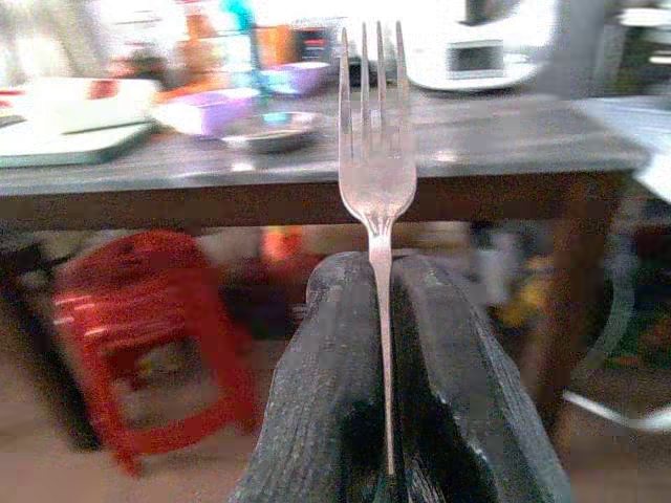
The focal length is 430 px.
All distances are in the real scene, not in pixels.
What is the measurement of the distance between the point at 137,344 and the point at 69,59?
2.963ft

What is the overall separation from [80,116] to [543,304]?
86.2 cm

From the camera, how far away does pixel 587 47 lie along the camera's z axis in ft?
3.300

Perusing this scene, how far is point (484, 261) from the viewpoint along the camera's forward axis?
1.103 m

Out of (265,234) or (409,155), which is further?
(265,234)

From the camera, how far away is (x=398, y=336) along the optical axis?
7.5 cm

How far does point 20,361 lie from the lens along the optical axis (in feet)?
2.937

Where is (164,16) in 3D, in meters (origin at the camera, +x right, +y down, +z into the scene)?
(-0.452, -0.615, 1.128)

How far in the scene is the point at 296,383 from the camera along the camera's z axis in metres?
0.062

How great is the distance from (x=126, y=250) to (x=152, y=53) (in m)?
0.545

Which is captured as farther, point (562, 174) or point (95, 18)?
point (95, 18)

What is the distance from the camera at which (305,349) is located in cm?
6.7

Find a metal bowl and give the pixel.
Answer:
[275,129]

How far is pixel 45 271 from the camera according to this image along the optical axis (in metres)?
0.877

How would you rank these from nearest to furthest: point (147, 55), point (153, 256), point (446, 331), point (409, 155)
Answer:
point (446, 331), point (409, 155), point (153, 256), point (147, 55)

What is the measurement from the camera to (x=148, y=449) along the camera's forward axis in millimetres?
975

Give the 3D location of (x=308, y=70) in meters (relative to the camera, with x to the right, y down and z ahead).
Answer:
(-0.055, -0.394, 0.951)

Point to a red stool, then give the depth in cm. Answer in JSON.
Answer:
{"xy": [148, 314], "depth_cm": 85.0}

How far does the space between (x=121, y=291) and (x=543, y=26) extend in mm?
980
